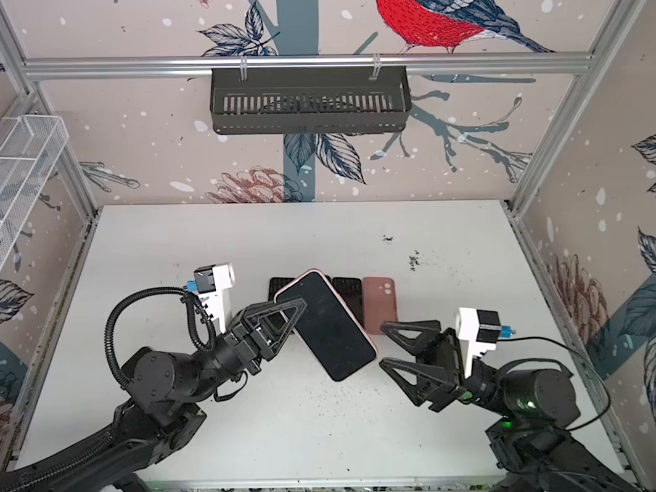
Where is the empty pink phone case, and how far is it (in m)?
(380, 294), 1.061 m
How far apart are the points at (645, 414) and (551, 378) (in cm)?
48.9
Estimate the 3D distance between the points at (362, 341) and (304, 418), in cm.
36.0
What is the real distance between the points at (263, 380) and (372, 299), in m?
0.31
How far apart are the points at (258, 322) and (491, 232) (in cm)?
87.0
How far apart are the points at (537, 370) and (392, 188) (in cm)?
78.1
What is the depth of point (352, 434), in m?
0.85
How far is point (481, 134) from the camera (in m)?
1.13
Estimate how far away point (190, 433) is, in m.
0.60
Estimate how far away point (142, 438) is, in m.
0.54
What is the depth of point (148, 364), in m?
0.53
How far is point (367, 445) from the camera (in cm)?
83.9
